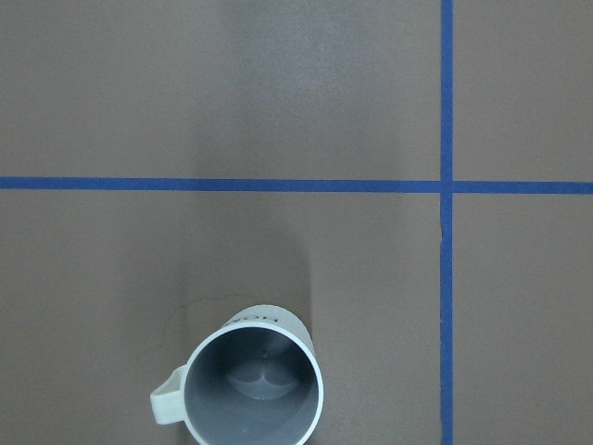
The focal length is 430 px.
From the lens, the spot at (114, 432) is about 346 mm away.
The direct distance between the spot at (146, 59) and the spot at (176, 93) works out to 39 mm.
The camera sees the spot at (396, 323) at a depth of 350 mm.
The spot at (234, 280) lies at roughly 353 mm from the camera.
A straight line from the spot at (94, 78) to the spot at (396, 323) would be 324 mm long.
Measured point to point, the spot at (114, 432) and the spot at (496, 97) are 418 mm apart.
